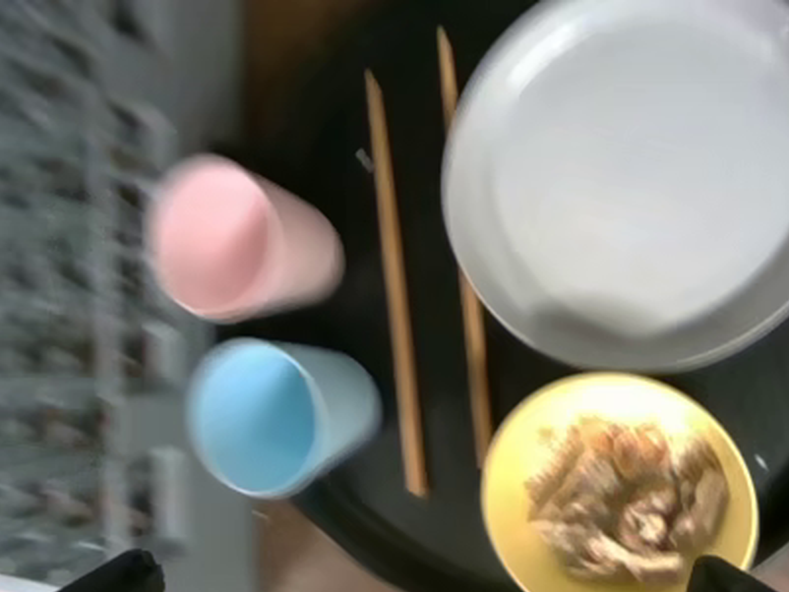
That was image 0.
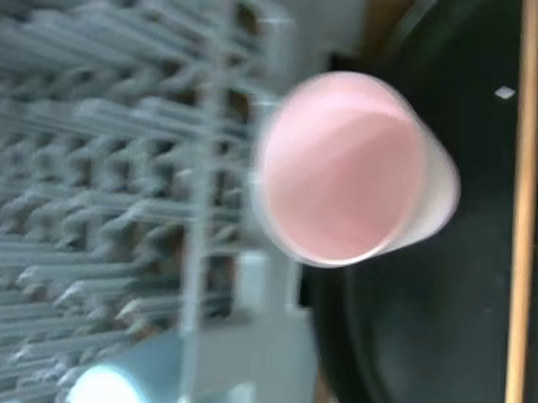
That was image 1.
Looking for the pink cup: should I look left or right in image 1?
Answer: Right
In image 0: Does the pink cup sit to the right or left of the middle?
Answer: Left
